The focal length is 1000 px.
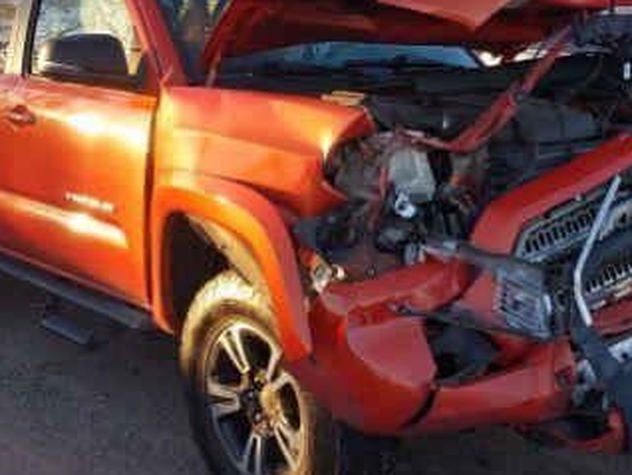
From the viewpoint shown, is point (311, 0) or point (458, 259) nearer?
point (458, 259)

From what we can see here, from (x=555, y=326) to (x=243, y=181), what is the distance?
3.41 feet

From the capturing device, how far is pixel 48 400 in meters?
4.44

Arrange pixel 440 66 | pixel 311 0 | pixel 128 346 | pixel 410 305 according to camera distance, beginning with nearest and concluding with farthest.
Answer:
pixel 410 305
pixel 311 0
pixel 440 66
pixel 128 346

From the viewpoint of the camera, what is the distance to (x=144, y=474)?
3.77 m

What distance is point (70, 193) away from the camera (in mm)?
4087

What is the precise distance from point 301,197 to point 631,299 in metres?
1.13

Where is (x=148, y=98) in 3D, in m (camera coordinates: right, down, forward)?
(-0.62, -0.52, 3.69)

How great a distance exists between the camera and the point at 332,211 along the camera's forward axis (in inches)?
112

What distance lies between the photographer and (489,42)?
4.10 meters

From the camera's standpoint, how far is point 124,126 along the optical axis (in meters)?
3.74

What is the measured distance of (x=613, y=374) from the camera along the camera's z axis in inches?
106

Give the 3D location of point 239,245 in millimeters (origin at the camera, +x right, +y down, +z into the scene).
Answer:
(-236, 24, 3093)

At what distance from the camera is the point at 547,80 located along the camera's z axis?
3582mm

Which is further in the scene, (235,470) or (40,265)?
(40,265)

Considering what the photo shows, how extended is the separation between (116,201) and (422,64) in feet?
4.68

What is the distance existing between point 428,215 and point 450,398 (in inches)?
21.0

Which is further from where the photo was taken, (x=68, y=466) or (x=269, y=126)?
(x=68, y=466)

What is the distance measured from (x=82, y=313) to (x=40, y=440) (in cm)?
150

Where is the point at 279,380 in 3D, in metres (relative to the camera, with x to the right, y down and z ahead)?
(-0.12, 0.46, 3.23)

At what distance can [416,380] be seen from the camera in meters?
2.63

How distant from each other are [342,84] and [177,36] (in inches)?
25.9

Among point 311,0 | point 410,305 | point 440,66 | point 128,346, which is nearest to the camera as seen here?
point 410,305
